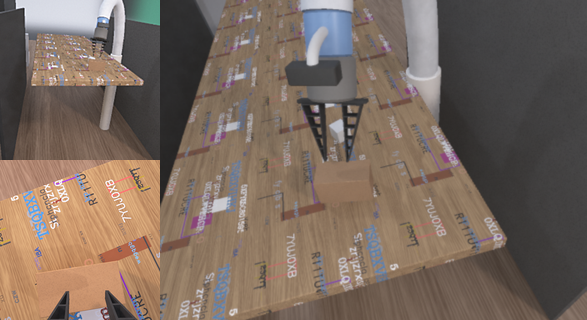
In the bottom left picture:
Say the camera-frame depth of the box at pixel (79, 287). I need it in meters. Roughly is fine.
approximately 0.18 m

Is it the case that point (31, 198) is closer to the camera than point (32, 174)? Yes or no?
yes

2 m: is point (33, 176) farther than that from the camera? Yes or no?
no

